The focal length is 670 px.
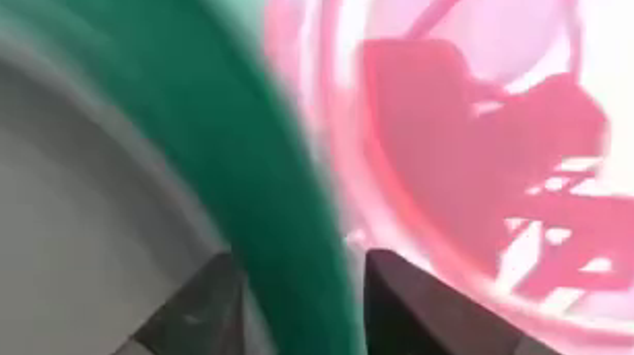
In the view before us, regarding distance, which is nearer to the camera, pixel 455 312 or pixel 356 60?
pixel 455 312

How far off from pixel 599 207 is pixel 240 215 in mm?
80

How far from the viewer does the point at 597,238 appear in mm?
157

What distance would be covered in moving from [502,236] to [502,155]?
0.018m

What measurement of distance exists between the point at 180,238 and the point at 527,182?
0.263 feet

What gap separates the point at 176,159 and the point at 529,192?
81mm

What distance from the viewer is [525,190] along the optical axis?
157 millimetres

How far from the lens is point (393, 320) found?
8.8 cm

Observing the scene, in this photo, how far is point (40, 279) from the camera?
15.8 centimetres

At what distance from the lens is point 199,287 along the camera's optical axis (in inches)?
3.41

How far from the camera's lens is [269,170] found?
154 millimetres

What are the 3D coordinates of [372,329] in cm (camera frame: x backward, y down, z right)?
(-9.6, 2.1, 0.8)

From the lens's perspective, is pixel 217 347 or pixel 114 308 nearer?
pixel 217 347

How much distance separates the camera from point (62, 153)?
15.7cm

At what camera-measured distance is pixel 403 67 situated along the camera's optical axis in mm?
156

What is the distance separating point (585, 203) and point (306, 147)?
0.206 ft

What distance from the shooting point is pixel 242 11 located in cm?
15.4

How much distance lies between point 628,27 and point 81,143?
127mm

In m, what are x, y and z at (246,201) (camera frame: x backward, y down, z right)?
(-0.154, 0.005, -0.017)

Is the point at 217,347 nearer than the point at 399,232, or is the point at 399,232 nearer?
the point at 217,347

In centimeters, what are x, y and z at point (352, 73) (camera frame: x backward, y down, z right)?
(-15.6, -2.4, 0.7)
